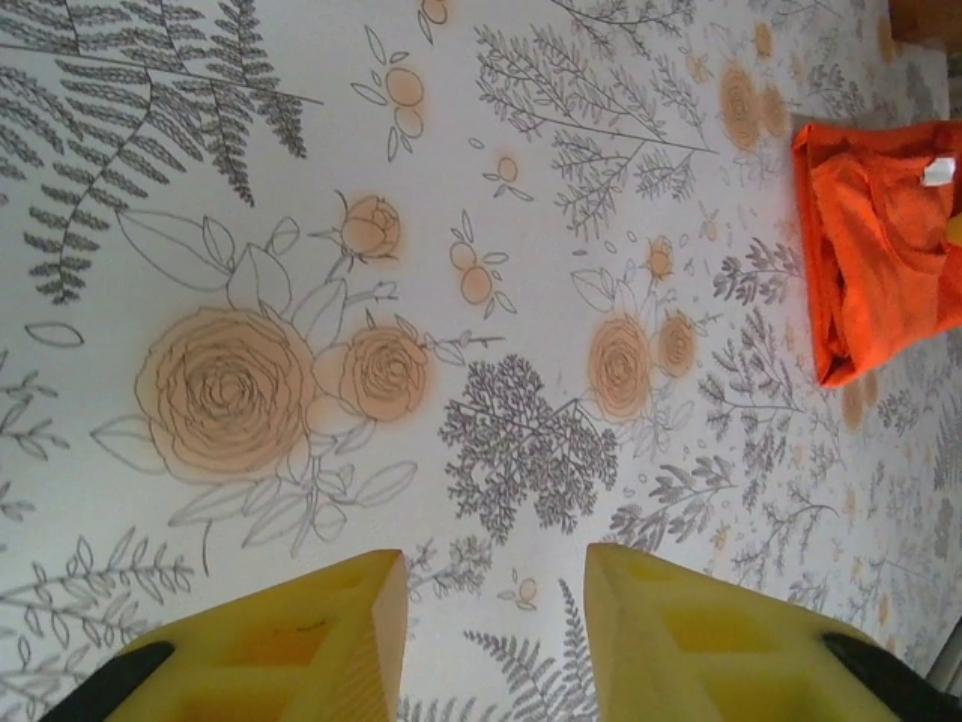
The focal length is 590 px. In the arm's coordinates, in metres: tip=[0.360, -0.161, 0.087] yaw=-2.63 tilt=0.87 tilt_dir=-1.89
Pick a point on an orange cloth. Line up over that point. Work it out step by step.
Orange cloth: at (883, 269)
Going straight down, the gripper lands at: (311, 521)
Gap right in the picture: about 0.349 m
Gap up in the picture: about 0.110 m
Picture right, in the arm's axes = (cos(yaw), sin(yaw)) = (cos(-2.63), sin(-2.63)) = (-0.872, -0.490)
Picture up, in the arm's axes = (-sin(yaw), cos(yaw)) = (0.490, -0.872)
Move = gap right * picture right + gap up * picture up = 0.349 * (-0.872, -0.490) + 0.110 * (0.490, -0.872) = (-0.250, -0.267) m
Target = tip + move = (0.360, -0.161) + (-0.250, -0.267) = (0.110, -0.428) m
Distance to move = sqrt((-0.250)^2 + (-0.267)^2) = 0.366 m
Lined up already (within 0.02 m)? 0.366 >= 0.02, so no
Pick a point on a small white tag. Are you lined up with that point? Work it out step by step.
Small white tag: at (940, 172)
Going straight down, the gripper lands at: (311, 521)
Gap right in the picture: about 0.409 m
Gap up in the picture: about 0.182 m
Picture right, in the arm's axes = (cos(yaw), sin(yaw)) = (cos(-2.63), sin(-2.63)) = (-0.872, -0.490)
Picture up, in the arm's axes = (-sin(yaw), cos(yaw)) = (0.490, -0.872)
Move = gap right * picture right + gap up * picture up = 0.409 * (-0.872, -0.490) + 0.182 * (0.490, -0.872) = (-0.267, -0.359) m
Target = tip + move = (0.360, -0.161) + (-0.267, -0.359) = (0.093, -0.520) m
Distance to move = sqrt((-0.267)^2 + (-0.359)^2) = 0.447 m
Lined up (within 0.02 m)? 0.447 >= 0.02, so no
